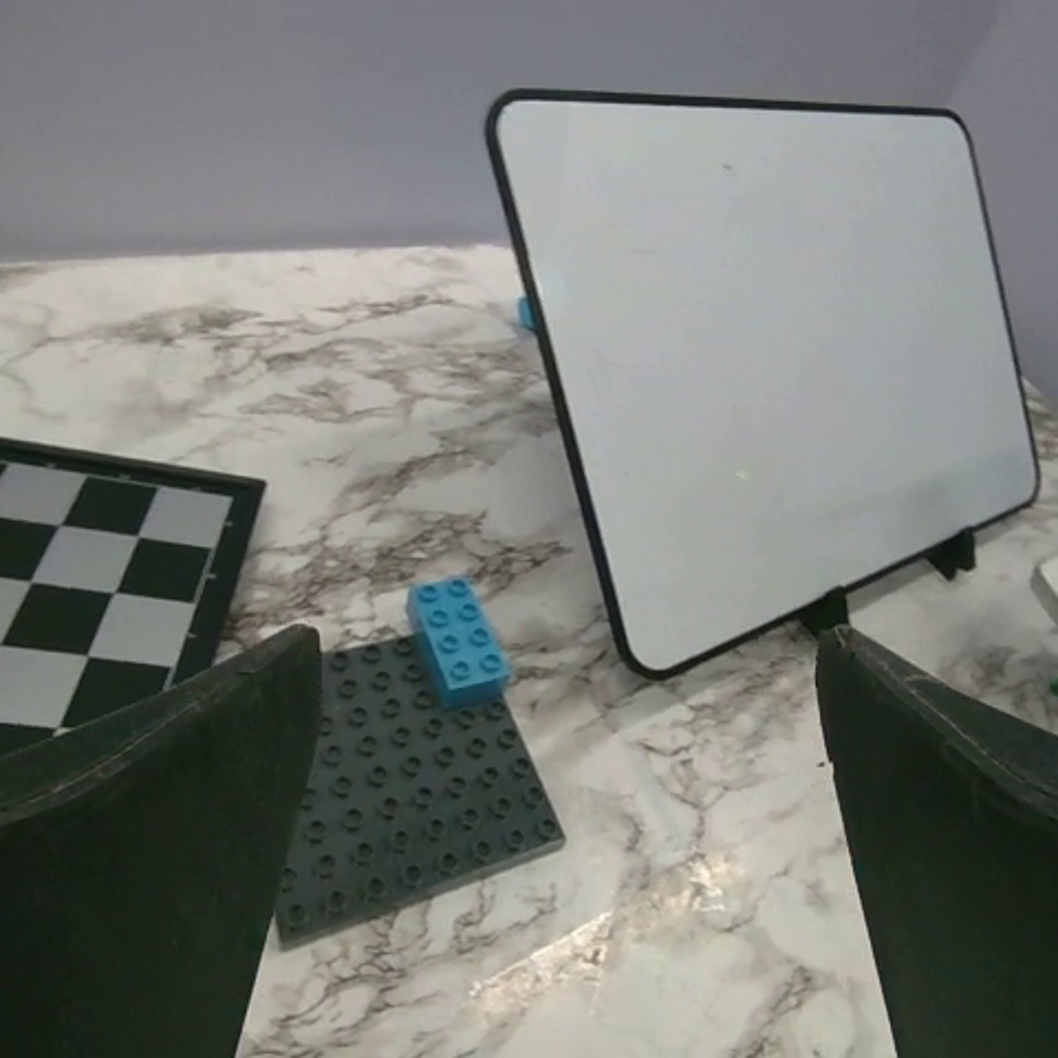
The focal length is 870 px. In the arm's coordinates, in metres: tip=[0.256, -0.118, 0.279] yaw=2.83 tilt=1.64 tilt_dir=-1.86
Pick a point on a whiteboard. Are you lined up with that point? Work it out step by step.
Whiteboard: pixel (763, 287)
Going straight down, the gripper lands at: (407, 1046)
Gap right in the picture ~ 0.129 m
Gap up in the picture ~ 0.360 m
Picture right, in the arm's axes = (cos(yaw), sin(yaw)) = (cos(2.83), sin(2.83)) = (-0.952, 0.307)
Picture up, in the arm's axes = (-sin(yaw), cos(yaw)) = (-0.307, -0.952)
Move = gap right * picture right + gap up * picture up = 0.129 * (-0.952, 0.307) + 0.360 * (-0.307, -0.952) = (-0.233, -0.303) m
Goal = tip + move = (0.256, -0.118) + (-0.233, -0.303) = (0.023, -0.421) m
Distance to move = sqrt((-0.233)**2 + (-0.303)**2) = 0.382 m
Lined up (within 0.02 m)? 0.382 >= 0.02, so no
